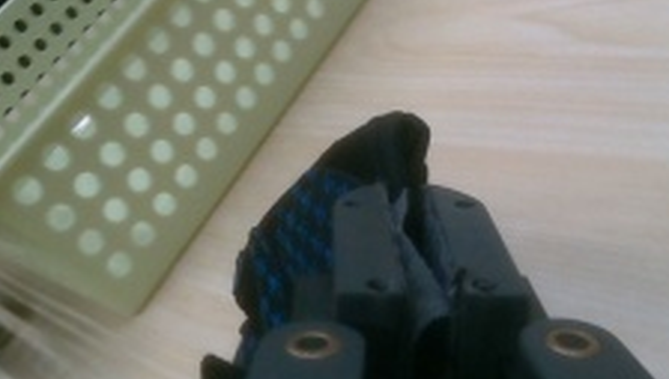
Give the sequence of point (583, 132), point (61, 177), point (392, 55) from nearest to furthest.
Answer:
1. point (583, 132)
2. point (61, 177)
3. point (392, 55)

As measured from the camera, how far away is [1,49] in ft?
1.307

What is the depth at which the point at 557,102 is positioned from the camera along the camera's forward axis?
0.728 feet

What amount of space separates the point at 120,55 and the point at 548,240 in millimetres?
165

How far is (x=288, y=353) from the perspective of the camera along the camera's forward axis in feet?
0.226

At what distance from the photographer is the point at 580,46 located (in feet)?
0.770

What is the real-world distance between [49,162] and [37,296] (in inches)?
4.71

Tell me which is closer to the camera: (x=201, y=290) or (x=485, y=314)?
(x=485, y=314)

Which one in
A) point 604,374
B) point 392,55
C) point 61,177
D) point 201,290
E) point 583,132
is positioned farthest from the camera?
point 392,55

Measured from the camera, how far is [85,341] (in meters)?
0.274

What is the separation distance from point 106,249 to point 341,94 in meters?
0.121

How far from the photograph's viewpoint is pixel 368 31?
1.047 feet

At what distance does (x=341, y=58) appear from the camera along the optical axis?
31.6 cm

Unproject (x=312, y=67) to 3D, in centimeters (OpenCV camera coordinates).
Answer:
(-1.1, -5.9, 31.5)

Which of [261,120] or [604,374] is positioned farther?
[261,120]

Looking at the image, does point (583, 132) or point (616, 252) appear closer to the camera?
point (616, 252)

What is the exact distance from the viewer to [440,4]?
0.301 meters

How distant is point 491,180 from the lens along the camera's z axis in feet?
0.704

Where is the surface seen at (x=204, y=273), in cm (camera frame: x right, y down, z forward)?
(-5.2, 3.4, 26.3)

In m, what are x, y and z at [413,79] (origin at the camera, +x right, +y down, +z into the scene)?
(0.033, -0.047, 0.274)

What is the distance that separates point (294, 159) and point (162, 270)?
0.235 feet

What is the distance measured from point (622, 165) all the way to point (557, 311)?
0.052 metres

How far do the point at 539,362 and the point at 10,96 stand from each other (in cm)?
41.1
